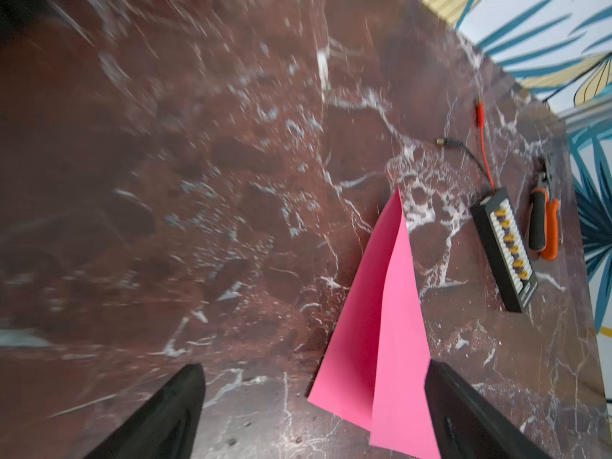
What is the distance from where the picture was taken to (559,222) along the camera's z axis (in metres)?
0.470

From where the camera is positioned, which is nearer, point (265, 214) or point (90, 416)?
point (90, 416)

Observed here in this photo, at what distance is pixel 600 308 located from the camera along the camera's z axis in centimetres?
52.0

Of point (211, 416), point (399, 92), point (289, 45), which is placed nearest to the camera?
point (211, 416)

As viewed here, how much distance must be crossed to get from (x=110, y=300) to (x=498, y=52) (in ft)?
2.056

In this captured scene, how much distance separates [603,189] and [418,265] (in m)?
0.609

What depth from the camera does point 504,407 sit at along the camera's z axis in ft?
1.003

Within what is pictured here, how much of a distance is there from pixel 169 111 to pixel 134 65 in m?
0.030

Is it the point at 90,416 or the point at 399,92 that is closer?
the point at 90,416

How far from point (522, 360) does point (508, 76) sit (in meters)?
0.433

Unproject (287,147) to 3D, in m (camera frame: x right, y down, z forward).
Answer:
(-0.014, -0.061, 0.205)

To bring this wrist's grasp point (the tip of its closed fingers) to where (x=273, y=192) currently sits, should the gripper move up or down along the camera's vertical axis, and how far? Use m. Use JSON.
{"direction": "up", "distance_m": 0.076}

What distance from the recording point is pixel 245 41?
0.198 metres

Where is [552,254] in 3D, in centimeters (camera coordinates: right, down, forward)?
(38.9, 3.6, 39.0)

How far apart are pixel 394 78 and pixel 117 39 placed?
0.822ft

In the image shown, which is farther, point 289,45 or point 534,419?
point 534,419

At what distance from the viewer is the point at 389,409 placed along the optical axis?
0.211 meters

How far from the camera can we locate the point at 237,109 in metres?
0.188

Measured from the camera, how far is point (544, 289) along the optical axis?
0.401 meters

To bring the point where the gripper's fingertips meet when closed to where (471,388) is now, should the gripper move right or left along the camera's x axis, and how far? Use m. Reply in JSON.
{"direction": "right", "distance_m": 0.046}

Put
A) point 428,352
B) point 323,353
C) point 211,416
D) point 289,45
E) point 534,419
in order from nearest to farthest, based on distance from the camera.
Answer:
point 211,416 < point 323,353 < point 289,45 < point 428,352 < point 534,419

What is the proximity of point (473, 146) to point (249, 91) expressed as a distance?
0.313 m

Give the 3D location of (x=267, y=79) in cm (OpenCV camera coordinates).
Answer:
(-3.0, -11.1, 20.3)

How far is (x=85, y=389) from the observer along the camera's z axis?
5.19 inches

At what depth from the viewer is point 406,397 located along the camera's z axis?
22.5 cm

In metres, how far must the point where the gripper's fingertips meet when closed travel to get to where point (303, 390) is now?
0.108

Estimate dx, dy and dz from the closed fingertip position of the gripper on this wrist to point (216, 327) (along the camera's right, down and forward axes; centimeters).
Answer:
(-5.9, 0.8, 6.9)
